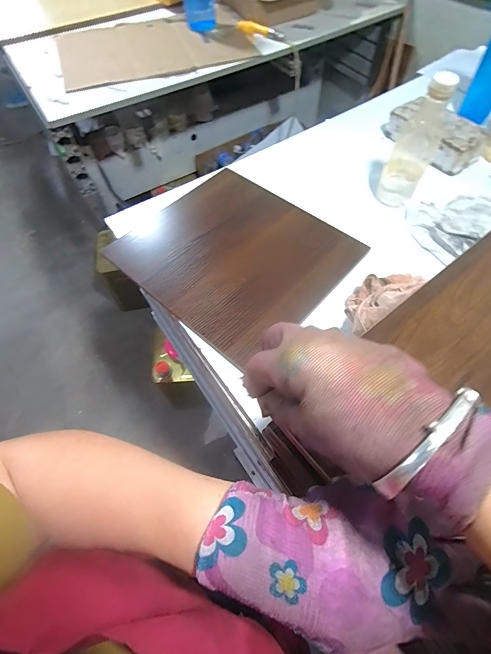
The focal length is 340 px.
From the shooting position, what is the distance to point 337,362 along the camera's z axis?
0.18 meters

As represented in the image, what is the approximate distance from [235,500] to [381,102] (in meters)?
1.07

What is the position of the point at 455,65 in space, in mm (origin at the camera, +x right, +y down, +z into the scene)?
(641, -799, 1051)

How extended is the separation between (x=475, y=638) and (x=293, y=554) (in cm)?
10.4

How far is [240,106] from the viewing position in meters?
1.81

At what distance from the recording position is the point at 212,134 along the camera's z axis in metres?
1.71

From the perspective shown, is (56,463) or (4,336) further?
(4,336)

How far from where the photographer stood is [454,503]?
13.6 centimetres

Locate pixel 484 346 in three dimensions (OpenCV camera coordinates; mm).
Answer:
(202, 16, 291)

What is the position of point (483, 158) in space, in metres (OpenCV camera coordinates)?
(0.552, -0.392, 0.801)

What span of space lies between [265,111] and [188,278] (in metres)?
1.52

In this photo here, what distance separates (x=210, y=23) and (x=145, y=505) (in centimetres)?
170.3

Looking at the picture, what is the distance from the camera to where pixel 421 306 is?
31.0 centimetres

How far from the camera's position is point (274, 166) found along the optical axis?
79.9 cm

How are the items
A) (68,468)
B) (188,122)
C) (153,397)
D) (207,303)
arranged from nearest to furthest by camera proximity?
(68,468) < (207,303) < (153,397) < (188,122)

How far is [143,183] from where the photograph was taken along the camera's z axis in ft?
5.45

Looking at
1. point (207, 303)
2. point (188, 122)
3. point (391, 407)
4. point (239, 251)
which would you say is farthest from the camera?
point (188, 122)

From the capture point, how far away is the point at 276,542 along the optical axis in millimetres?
191

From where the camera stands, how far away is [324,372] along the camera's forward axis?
178mm

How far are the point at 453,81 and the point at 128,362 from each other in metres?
1.46

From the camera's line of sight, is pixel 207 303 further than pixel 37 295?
No

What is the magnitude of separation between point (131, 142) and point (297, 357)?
1.70 meters

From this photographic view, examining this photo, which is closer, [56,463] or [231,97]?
[56,463]
